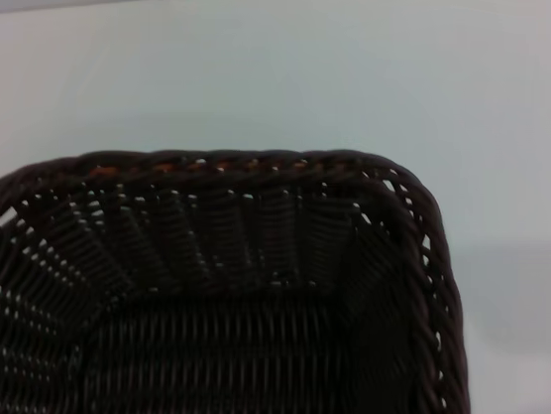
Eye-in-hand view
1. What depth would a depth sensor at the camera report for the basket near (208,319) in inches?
12.5 in
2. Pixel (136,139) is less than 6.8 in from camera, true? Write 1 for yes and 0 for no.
0
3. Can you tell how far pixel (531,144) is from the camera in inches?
13.7 in
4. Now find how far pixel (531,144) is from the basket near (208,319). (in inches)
8.2 in
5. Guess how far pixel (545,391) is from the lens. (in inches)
11.4 in
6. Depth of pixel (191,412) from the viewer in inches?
11.7 in
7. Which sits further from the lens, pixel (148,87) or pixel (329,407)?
pixel (148,87)
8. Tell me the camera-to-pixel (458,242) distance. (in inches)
12.9 in
